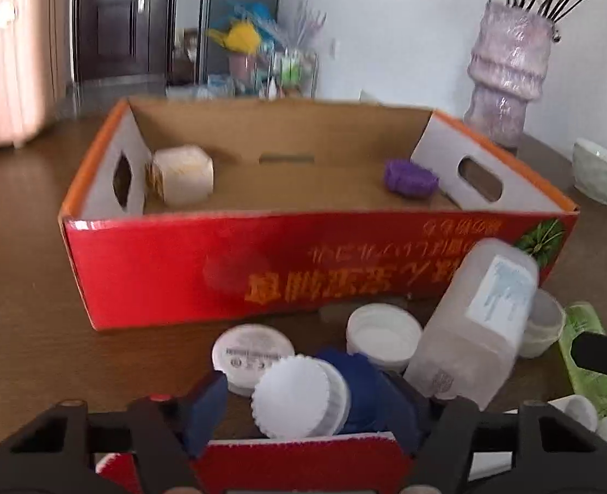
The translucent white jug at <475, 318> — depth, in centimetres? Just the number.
14.8
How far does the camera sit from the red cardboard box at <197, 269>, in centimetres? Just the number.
19.0
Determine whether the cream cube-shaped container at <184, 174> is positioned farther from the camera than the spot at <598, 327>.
yes
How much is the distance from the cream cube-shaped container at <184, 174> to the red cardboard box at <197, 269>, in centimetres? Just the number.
14.1
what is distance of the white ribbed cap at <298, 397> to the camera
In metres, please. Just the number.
0.139
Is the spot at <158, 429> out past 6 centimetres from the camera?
yes
